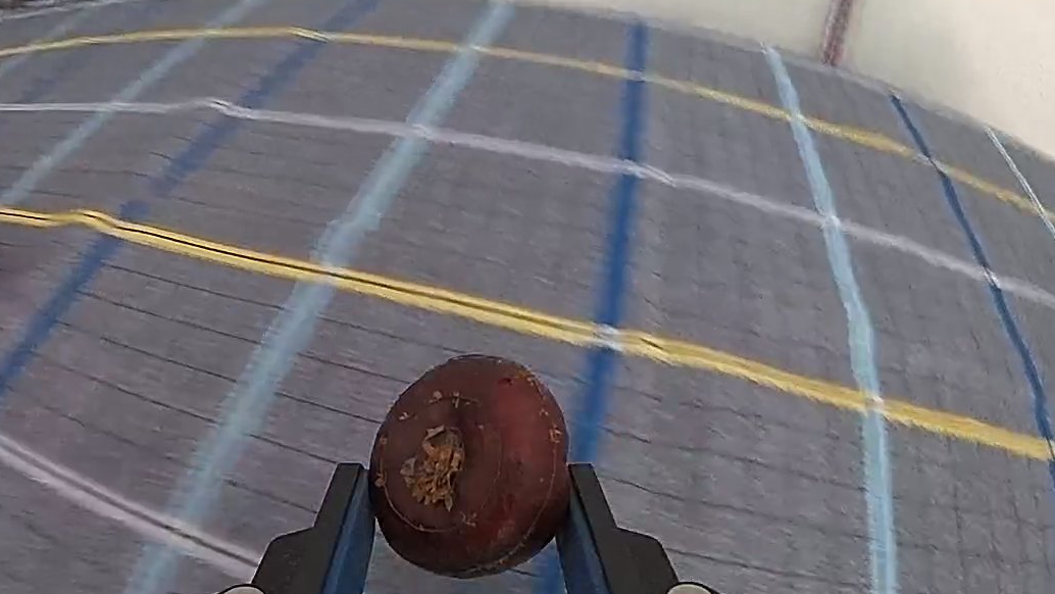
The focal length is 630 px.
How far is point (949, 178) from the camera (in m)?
0.30
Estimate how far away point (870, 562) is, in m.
0.15
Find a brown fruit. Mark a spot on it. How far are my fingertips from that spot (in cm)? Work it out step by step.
Where the fingertips would meet: at (467, 494), depth ≈ 12.9 cm
Brown fruit: at (468, 459), depth ≈ 10.6 cm
Ahead = object depth - fingertip depth = 10.6 - 12.9 = -2.3 cm
Right of the fingertips ≈ 0.0 cm
Down from the fingertips ≈ -1.3 cm
Distance = √(ahead² + right² + down²) = √((-2.3)² + 0.0² + (-1.3)²) = 2.6 cm
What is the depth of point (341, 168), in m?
0.28
